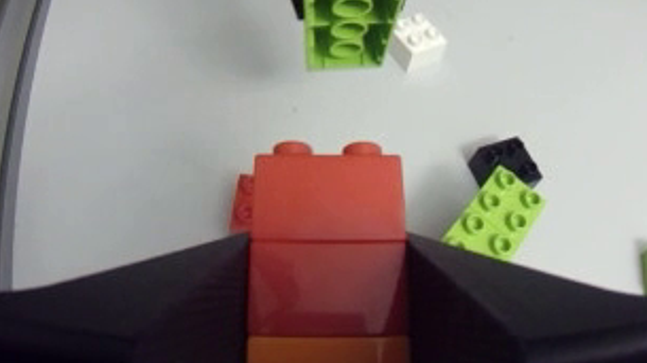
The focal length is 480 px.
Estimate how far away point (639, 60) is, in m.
0.38
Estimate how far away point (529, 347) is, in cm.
4.0
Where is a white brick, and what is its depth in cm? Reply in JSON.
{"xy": [416, 43], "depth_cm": 31.5}
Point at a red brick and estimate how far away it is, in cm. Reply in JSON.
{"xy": [325, 217], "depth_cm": 10.0}
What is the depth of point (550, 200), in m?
0.28
